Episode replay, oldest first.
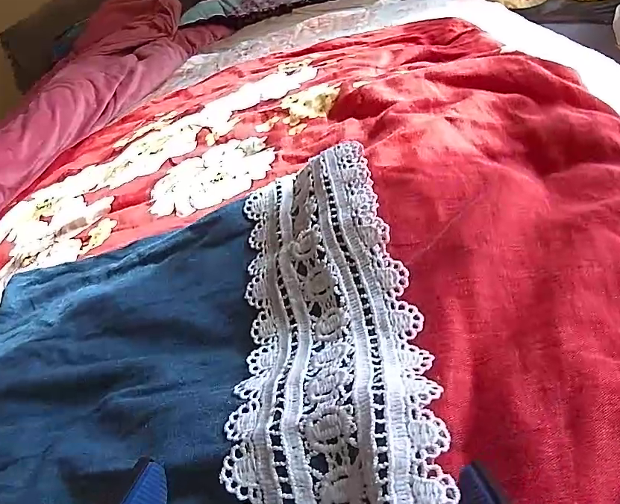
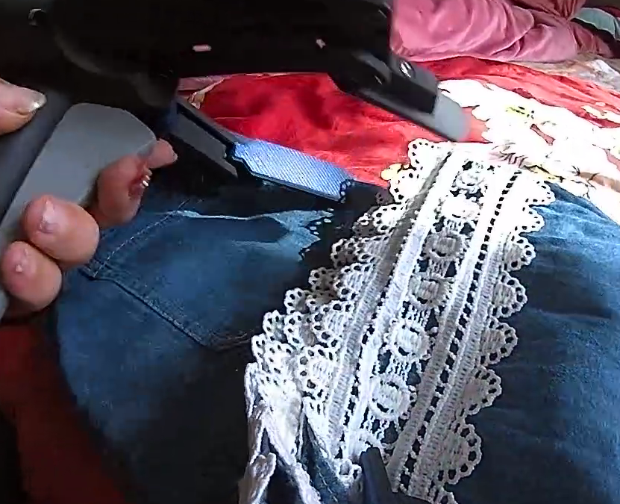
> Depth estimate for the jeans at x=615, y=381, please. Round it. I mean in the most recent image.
Maybe 12 centimeters.
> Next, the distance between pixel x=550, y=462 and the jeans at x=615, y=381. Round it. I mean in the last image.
Just about 4 centimeters.
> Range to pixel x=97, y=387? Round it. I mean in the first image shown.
19 centimeters from the camera.
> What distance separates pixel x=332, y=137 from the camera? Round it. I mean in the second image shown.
Its depth is about 36 centimeters.
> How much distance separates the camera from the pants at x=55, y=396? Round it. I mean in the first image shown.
20 centimeters or so.
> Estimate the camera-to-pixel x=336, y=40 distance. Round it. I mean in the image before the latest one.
63 centimeters.
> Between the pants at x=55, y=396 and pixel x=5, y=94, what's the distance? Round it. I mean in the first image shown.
Roughly 290 centimeters.
